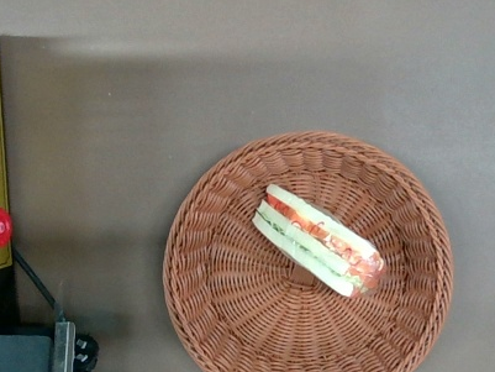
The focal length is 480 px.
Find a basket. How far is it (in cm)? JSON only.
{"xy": [293, 346], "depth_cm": 53.9}
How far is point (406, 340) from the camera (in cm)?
50.5
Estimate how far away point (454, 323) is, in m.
0.54
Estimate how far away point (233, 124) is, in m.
0.52
